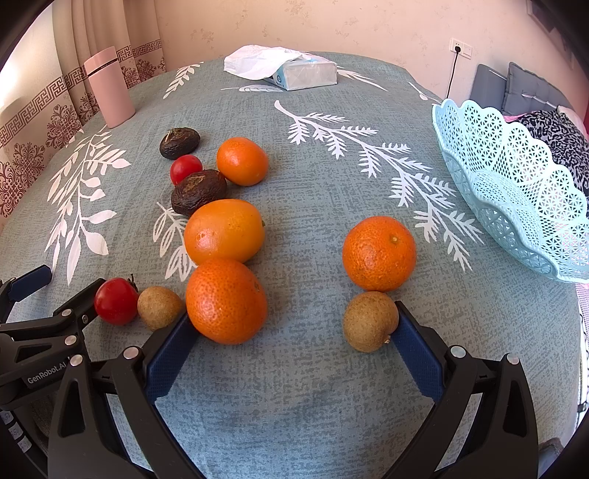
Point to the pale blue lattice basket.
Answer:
[515, 184]

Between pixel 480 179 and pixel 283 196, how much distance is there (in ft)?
0.647

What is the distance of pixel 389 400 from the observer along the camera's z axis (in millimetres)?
79

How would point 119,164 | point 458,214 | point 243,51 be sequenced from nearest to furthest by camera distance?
point 458,214, point 119,164, point 243,51

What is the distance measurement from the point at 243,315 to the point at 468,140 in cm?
26.3

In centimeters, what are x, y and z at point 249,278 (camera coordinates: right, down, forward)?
(-1.8, 1.5, 9.2)

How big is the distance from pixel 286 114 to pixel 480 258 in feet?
0.779

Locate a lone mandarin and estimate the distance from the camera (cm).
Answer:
[379,253], 9.8 cm

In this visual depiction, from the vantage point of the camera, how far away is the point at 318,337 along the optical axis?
4.03 inches

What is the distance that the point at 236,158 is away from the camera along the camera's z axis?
0.472 ft

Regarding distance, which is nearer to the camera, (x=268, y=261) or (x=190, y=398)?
(x=190, y=398)

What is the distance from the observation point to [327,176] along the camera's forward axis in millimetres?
168

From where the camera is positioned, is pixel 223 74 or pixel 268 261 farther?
pixel 223 74

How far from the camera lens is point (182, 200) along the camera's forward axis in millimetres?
133

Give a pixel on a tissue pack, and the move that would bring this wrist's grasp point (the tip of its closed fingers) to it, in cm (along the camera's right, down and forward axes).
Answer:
[306,74], offset (2.0, -27.9, 13.3)

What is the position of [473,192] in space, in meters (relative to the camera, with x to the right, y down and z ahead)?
(0.106, -0.029, 0.098)

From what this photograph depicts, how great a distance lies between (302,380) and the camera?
89 mm

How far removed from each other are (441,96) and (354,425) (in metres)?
1.515

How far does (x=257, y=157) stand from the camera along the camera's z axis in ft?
0.487

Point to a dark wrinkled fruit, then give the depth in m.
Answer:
(199, 192), 0.134 m

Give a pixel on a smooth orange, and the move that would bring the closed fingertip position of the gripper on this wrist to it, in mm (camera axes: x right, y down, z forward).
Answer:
(224, 230), offset (-34, -42, -23)

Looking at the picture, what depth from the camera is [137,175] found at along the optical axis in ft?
0.606
